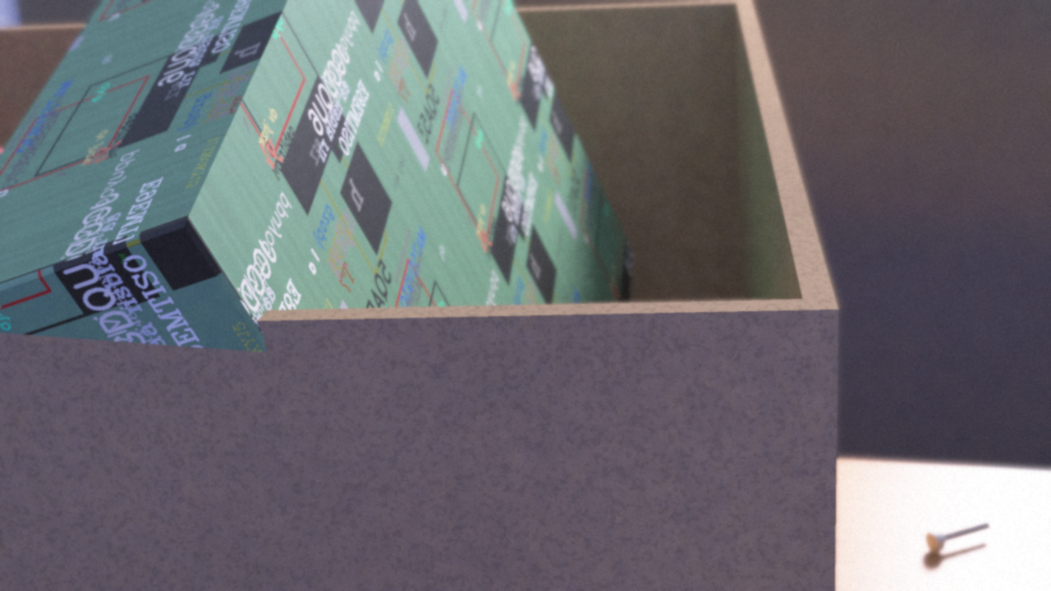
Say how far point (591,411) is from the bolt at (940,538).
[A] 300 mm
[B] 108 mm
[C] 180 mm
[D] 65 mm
[A] 300 mm
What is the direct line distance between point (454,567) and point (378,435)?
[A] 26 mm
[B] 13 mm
[A] 26 mm
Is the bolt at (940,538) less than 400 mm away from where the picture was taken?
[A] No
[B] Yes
[A] No
